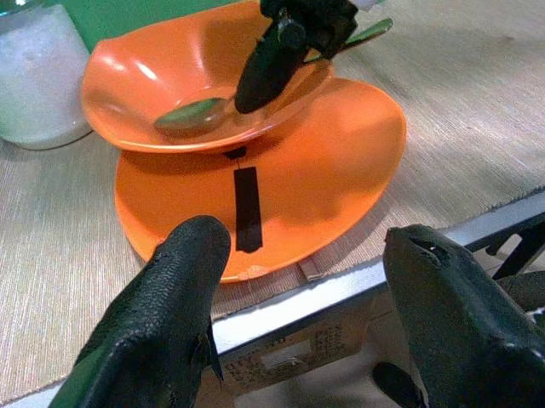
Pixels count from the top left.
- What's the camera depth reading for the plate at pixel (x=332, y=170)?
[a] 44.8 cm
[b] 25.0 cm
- [b] 25.0 cm
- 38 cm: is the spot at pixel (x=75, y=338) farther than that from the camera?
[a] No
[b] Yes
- [a] No
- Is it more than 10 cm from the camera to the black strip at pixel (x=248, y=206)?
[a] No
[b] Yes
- [b] Yes
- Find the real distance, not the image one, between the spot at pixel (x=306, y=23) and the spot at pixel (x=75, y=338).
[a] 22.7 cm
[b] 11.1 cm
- [a] 22.7 cm
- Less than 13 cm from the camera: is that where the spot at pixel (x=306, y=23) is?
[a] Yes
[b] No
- [b] No
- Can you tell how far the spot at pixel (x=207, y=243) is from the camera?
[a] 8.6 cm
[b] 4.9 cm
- [a] 8.6 cm
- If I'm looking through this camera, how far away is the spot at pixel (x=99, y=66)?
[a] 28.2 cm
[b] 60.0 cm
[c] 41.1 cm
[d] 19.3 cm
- [a] 28.2 cm
